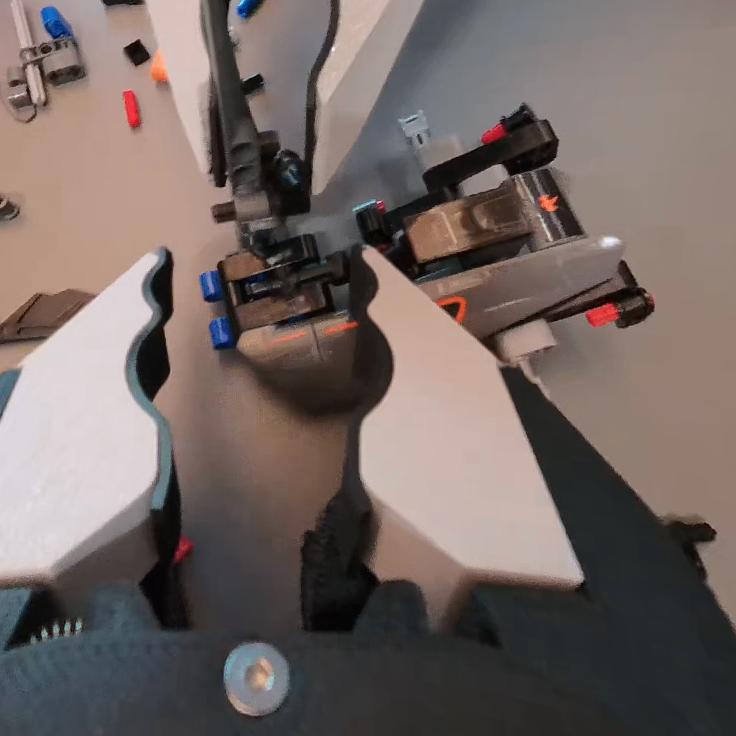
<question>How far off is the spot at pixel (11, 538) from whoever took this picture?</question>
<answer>around 60 mm</answer>
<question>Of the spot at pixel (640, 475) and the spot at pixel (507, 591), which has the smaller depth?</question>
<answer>the spot at pixel (507, 591)</answer>
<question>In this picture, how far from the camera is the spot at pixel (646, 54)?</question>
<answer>around 220 mm</answer>
